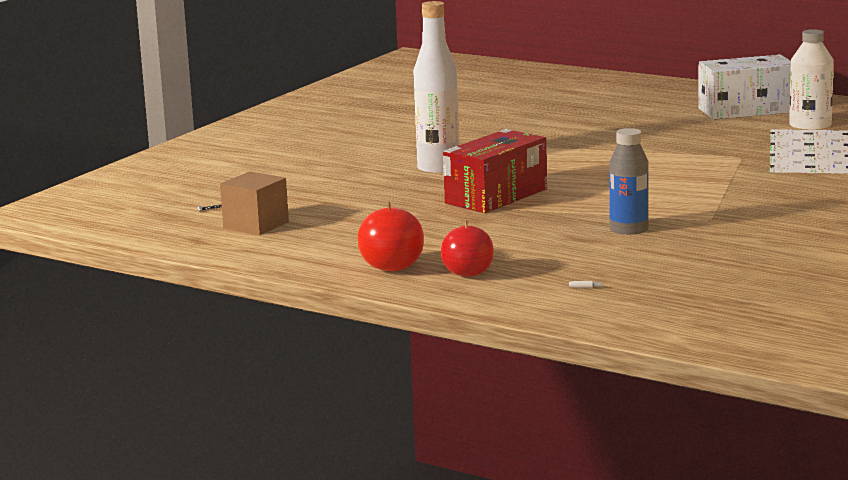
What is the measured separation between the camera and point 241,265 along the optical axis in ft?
7.552

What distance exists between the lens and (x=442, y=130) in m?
2.614

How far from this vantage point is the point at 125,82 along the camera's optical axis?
21.318ft

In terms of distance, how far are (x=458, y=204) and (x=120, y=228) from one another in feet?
1.439

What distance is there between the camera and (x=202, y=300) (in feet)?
14.692

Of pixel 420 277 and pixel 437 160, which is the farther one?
pixel 437 160

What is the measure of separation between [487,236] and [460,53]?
43.78 inches

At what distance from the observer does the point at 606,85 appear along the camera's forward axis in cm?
304.5

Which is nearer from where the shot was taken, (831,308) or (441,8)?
(831,308)

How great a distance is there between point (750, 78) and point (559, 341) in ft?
2.997

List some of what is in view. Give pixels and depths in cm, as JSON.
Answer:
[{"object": "box", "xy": [744, 86], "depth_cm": 282.4}, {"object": "block", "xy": [254, 203], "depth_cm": 239.5}]

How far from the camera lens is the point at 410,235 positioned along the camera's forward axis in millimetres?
2228

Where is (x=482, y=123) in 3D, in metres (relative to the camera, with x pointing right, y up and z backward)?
(0.088, 0.175, -2.860)

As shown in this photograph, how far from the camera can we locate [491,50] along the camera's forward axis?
10.668 ft

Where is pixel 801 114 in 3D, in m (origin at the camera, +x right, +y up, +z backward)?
(0.549, 0.182, -2.762)

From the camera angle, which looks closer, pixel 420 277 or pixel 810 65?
pixel 420 277

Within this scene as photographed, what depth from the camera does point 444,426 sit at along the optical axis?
11.665ft

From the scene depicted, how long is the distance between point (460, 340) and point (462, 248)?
0.132 metres
